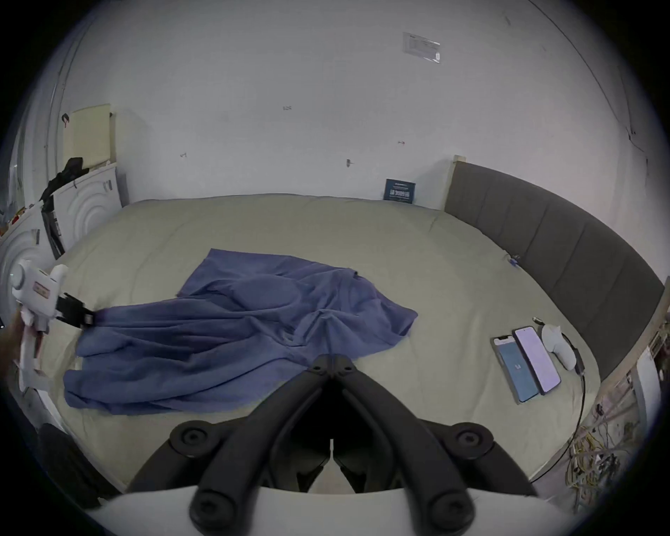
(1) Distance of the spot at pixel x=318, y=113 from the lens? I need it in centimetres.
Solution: roughly 80.2 centimetres
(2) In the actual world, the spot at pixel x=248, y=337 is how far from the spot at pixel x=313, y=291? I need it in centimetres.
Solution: roughly 13.3 centimetres
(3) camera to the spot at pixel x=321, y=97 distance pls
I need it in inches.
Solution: roughly 29.6 inches
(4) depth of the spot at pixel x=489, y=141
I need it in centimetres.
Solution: roughly 83.3 centimetres
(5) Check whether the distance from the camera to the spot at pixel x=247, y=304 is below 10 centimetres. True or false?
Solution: false
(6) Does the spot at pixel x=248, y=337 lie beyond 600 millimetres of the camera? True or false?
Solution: false
